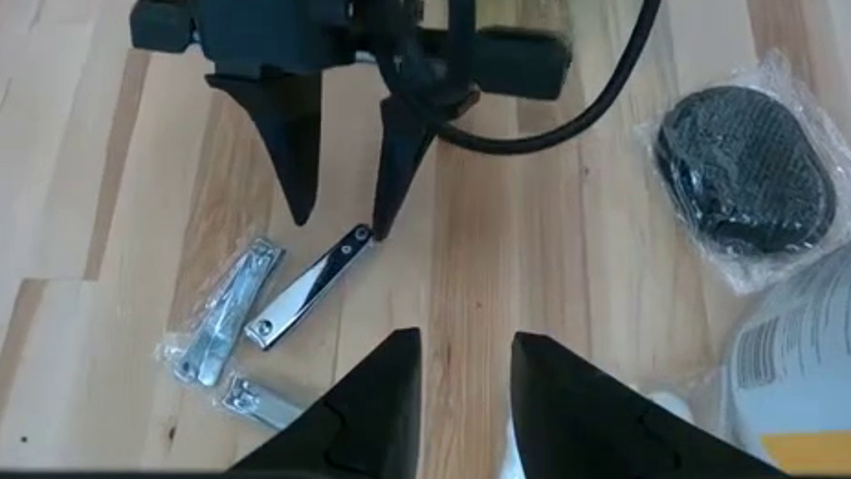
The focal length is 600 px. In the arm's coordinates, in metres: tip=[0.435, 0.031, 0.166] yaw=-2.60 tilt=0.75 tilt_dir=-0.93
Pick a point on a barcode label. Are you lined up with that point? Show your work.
Barcode label: at (758, 340)
Where the gripper would land if lowered straight down: (468, 435)
Gap right in the image ≈ 0.116 m
Gap up in the image ≈ 0.033 m
Image right, in the arm's axes = (cos(yaw), sin(yaw)) = (cos(-2.60), sin(-2.60)) = (-0.857, -0.516)
Image up, in the arm's axes = (-sin(yaw), cos(yaw)) = (0.516, -0.857)
Move = gap right × image right + gap up × image up = 0.116 × (-0.857, -0.516) + 0.033 × (0.516, -0.857) = (-0.082, -0.088) m
Goal = tip + move = (0.435, 0.031) + (-0.082, -0.088) = (0.353, -0.057) m
Length of the move = √((-0.082)² + (-0.088)²) = 0.120 m
Lined up (within 0.02 m)? 0.120 ≥ 0.02, so no
